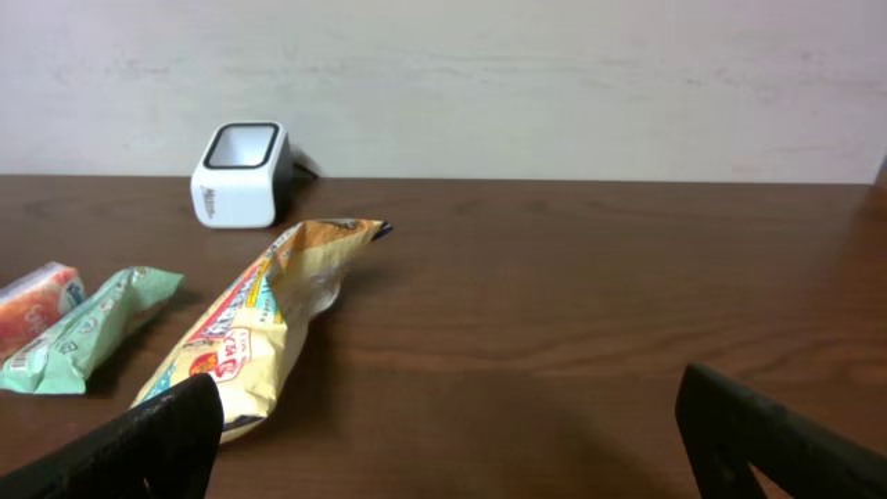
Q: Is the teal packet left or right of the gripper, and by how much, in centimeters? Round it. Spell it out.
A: Left by twenty-five centimetres.
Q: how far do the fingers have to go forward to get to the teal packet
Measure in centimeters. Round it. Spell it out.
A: Fifteen centimetres.
